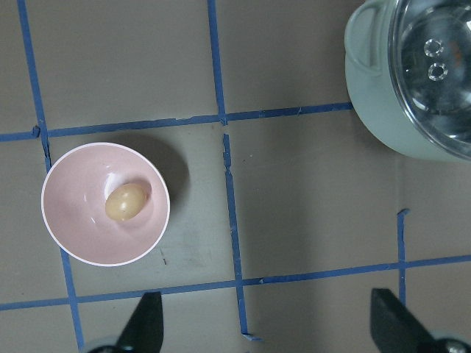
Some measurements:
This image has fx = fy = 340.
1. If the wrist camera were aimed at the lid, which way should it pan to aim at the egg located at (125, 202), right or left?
left
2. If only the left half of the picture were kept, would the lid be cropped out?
yes
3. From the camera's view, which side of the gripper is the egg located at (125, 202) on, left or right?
left
